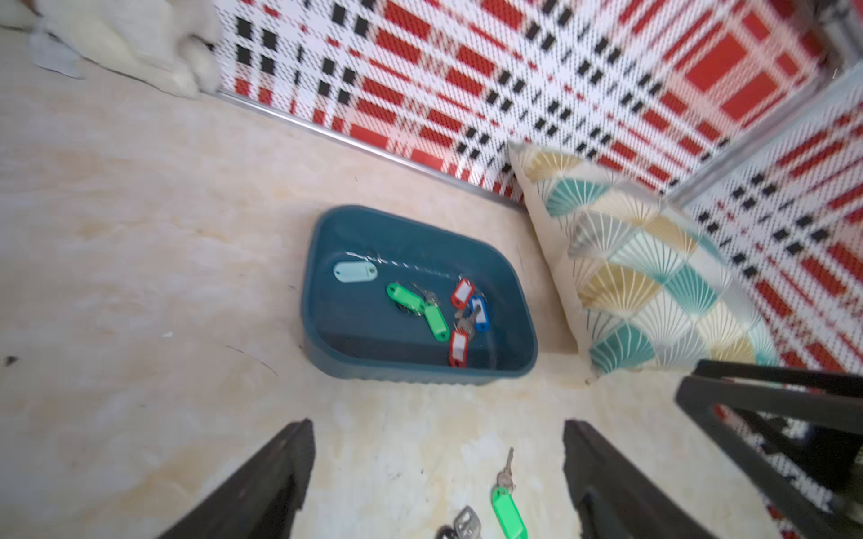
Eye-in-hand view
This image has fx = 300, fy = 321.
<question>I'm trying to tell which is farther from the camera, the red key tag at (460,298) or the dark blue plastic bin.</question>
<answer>The red key tag.</answer>
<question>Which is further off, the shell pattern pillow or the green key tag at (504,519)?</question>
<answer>The shell pattern pillow.</answer>
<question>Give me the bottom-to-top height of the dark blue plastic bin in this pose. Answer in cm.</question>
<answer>6.6 cm.</answer>
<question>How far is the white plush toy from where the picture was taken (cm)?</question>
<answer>31.9 cm.</answer>
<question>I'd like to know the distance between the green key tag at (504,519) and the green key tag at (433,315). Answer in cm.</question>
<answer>19.4 cm.</answer>
